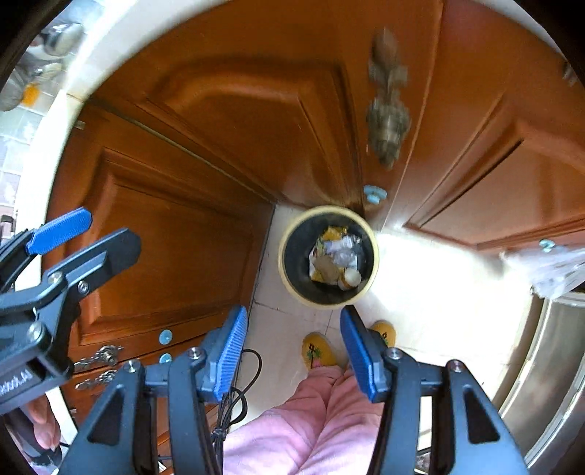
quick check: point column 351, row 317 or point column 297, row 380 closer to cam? Point column 351, row 317
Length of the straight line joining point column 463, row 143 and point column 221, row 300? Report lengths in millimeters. 633 mm
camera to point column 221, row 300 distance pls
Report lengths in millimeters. 609 mm
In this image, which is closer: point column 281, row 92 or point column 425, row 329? Point column 281, row 92
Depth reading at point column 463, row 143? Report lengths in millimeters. 131 mm
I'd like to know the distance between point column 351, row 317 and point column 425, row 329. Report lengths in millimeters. 688 mm
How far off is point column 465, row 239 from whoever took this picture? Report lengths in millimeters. 455 mm
